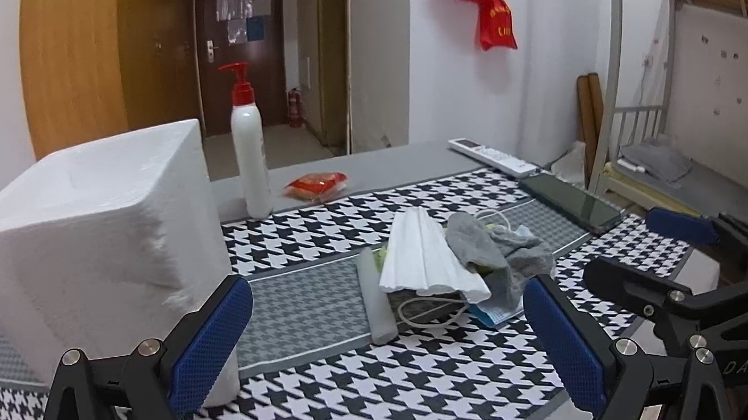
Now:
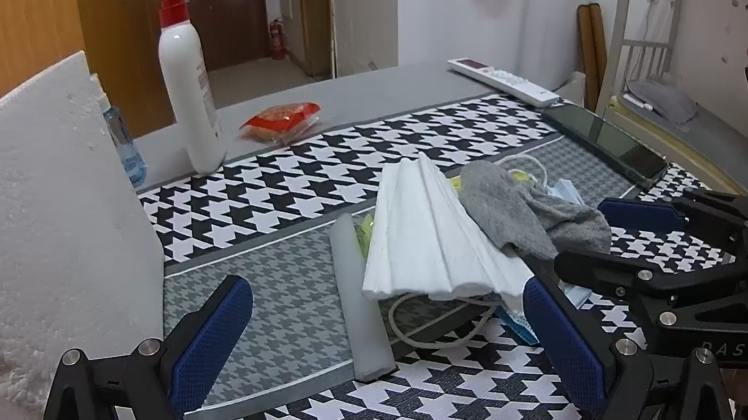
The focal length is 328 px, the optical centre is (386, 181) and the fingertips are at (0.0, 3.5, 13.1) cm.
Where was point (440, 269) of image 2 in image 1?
[422, 275]
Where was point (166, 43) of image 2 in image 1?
[238, 118]
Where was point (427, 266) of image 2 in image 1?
[415, 273]
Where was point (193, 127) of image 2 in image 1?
[254, 183]
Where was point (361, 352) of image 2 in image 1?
[375, 326]
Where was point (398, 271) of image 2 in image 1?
[399, 276]
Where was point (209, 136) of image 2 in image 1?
[265, 191]
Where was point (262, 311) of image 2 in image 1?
[309, 305]
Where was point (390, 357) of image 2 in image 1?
[394, 329]
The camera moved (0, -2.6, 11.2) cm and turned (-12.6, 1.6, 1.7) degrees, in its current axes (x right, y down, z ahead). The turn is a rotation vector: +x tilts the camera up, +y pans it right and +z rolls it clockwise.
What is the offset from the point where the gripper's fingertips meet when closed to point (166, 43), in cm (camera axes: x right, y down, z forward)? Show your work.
In image 1: (238, 118)
Lens distortion: too large to triangulate
Depth by eye ≈ 21.6 cm
Right of the camera ≈ -18.8 cm
Down from the camera ≈ -11.8 cm
Offset = (right, down, depth) − fingertips = (-18.8, -11.8, 21.6) − (0.0, 3.5, 13.1) = (-18.8, -15.3, 8.5) cm
Would closing now pinch that exact spot? no
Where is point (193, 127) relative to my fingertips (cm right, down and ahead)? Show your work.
In image 1: (254, 183)
Lens distortion: too large to triangulate
Depth by eye ≈ 25.8 cm
Right of the camera ≈ -17.6 cm
Down from the camera ≈ -4.9 cm
Offset = (right, down, depth) − fingertips = (-17.6, -4.9, 25.8) − (0.0, 3.5, 13.1) = (-17.6, -8.4, 12.7) cm
Would closing now pinch that exact spot? no
